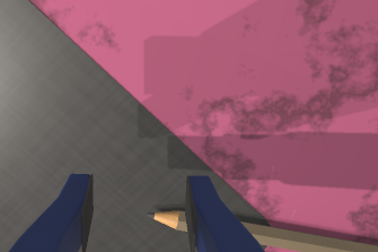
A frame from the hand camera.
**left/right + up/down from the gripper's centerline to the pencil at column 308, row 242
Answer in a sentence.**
The alignment correction needed for the pencil at column 308, row 242 in the gripper's own frame is 85 millimeters to the right and 47 millimeters down.

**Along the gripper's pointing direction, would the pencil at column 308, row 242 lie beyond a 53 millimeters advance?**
No

